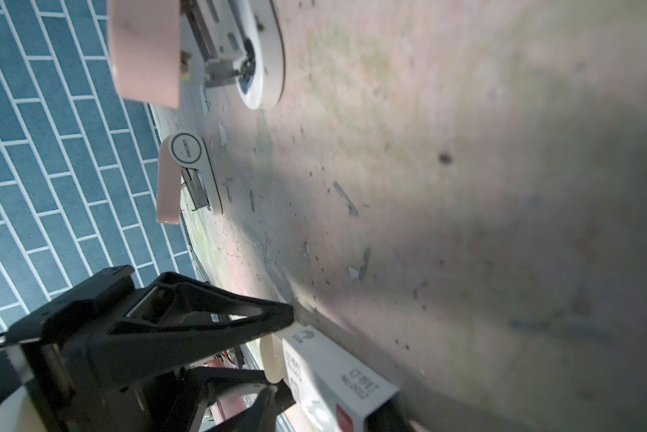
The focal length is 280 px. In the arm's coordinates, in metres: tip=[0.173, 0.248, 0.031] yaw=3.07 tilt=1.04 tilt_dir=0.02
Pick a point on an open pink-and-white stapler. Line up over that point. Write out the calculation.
Open pink-and-white stapler: at (243, 52)
Where the gripper would land: (318, 399)
Error right in the picture ~ -0.052 m
Error up in the picture ~ 0.096 m
Picture right, in the arm's axes = (cos(yaw), sin(yaw)) = (cos(3.07), sin(3.07)) = (-0.997, 0.072)
Picture up, in the arm's axes = (-sin(yaw), cos(yaw)) = (-0.072, -0.997)
Move = error right * picture right + error up * picture up = -0.052 * (-0.997, 0.072) + 0.096 * (-0.072, -0.997) = (0.045, -0.099) m
Goal = tip + move = (0.173, 0.248) + (0.045, -0.099) = (0.218, 0.149) m
Length of the move = sqrt(0.045**2 + (-0.099)**2) = 0.109 m
Already lined up (within 0.02 m)? 0.109 >= 0.02, so no
